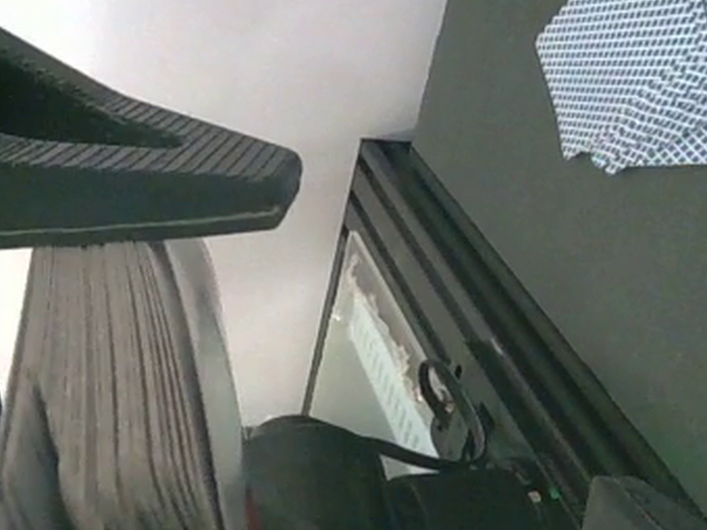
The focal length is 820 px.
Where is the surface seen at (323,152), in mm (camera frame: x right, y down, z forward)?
(-22, -81, 587)

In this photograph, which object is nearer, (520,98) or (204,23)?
(520,98)

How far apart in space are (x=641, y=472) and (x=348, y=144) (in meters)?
0.34

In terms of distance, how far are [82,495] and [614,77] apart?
11.41 inches

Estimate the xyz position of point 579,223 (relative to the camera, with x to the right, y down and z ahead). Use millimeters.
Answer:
(94, -18, 347)

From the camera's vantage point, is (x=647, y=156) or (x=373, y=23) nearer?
(x=647, y=156)

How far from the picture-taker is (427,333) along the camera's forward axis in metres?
0.47

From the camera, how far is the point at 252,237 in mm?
614

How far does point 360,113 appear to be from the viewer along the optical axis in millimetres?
577

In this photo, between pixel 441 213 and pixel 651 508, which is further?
pixel 441 213

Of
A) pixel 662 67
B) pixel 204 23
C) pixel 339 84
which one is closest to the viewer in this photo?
pixel 662 67

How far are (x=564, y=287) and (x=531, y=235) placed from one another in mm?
35

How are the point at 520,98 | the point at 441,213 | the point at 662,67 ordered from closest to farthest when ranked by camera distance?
the point at 662,67 → the point at 520,98 → the point at 441,213

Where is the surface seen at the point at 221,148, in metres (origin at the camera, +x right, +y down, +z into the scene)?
(-0.017, -0.015, 0.102)

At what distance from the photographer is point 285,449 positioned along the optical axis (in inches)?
12.38

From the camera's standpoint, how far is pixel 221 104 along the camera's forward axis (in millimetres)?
544

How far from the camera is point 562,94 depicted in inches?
13.92

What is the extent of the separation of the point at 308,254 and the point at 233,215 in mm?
541

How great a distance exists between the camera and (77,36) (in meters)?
0.49

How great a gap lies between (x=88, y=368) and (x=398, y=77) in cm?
50.6

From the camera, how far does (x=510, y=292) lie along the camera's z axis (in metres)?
0.40

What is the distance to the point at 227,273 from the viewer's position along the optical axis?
0.62 meters

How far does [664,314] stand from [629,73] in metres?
0.09
